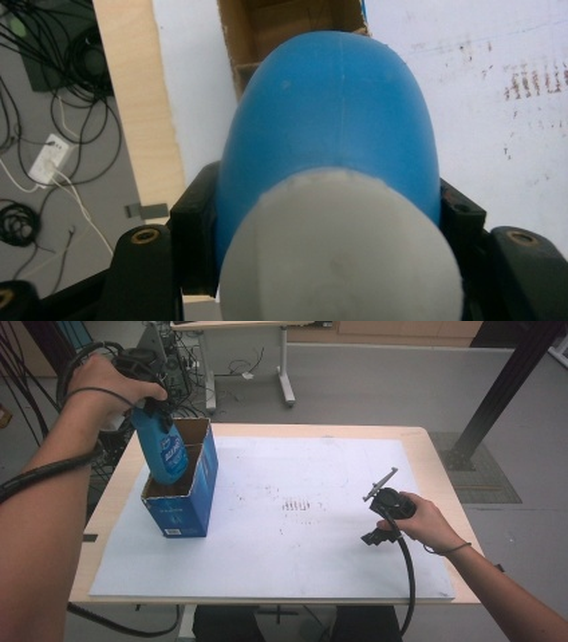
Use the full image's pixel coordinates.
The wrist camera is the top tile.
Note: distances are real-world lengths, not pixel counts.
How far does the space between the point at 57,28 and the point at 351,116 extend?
131.7cm

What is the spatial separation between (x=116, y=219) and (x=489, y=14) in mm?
1263

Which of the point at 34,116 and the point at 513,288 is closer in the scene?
the point at 513,288

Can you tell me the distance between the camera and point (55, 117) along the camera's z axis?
3.562 feet

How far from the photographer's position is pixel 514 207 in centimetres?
36.6

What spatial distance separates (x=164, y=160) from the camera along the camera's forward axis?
0.41 m

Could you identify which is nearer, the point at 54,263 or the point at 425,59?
the point at 425,59

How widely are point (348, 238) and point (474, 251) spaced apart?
44 mm

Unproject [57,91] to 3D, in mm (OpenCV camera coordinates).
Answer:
(-844, -258, 1070)

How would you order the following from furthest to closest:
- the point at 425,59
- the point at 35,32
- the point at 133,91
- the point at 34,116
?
the point at 34,116, the point at 35,32, the point at 133,91, the point at 425,59

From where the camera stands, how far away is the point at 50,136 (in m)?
1.10

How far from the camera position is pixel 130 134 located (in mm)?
413

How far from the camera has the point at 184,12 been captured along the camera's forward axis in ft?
1.22

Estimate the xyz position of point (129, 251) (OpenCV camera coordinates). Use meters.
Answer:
(-0.035, 0.021, 0.065)

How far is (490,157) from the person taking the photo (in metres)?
0.36

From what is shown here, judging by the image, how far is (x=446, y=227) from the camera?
0.08 meters

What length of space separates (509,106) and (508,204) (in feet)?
0.41

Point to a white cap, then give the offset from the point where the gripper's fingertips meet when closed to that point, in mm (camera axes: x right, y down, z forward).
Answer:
[341, 257], offset (1, 10, -61)
